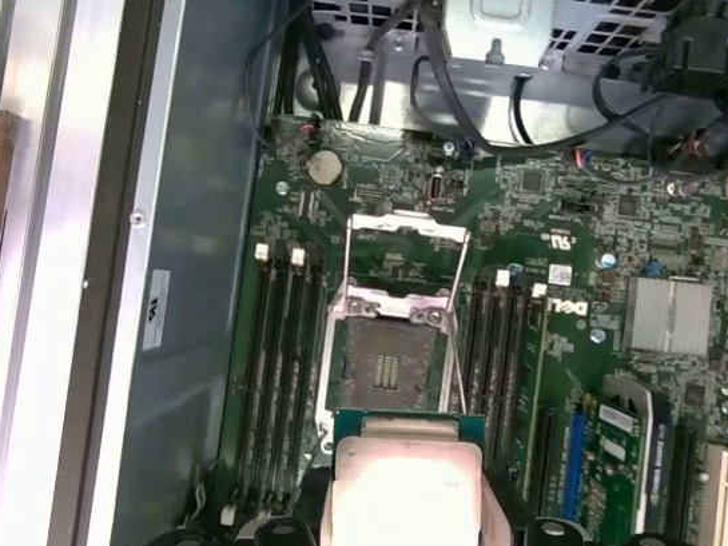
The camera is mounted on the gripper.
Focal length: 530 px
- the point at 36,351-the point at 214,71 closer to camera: point at 214,71
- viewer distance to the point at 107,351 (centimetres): 16.1
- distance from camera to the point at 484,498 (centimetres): 14.6
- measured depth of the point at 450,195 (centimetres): 31.2
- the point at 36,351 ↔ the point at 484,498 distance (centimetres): 30.7
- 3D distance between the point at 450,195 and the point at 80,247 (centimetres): 23.4
